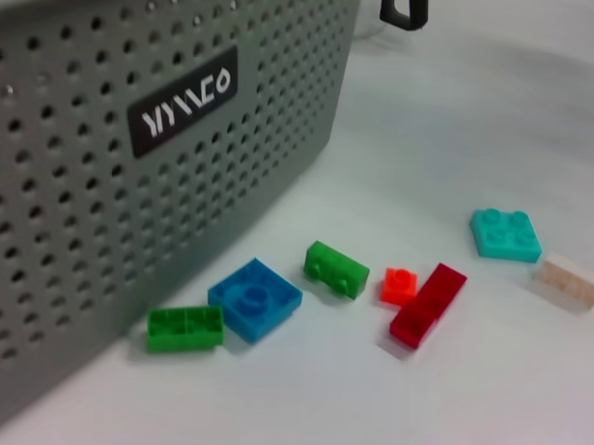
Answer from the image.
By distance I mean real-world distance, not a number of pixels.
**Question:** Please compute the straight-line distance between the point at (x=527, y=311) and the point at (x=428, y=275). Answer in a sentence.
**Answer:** distance from the point at (x=527, y=311) to the point at (x=428, y=275) is roughly 0.051 metres

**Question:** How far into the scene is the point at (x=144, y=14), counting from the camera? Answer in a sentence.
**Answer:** The point at (x=144, y=14) has a depth from the camera of 0.180 metres.

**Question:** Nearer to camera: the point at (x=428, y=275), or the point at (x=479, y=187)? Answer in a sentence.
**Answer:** Between the point at (x=479, y=187) and the point at (x=428, y=275), the nearer to the camera turns out to be the point at (x=428, y=275).

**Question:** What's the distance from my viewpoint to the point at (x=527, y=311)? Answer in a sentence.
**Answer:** The estimated depth of the point at (x=527, y=311) from the camera is 0.299 metres.

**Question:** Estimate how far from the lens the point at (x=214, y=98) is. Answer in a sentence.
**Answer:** The camera's distance to the point at (x=214, y=98) comes out to 0.229 metres.

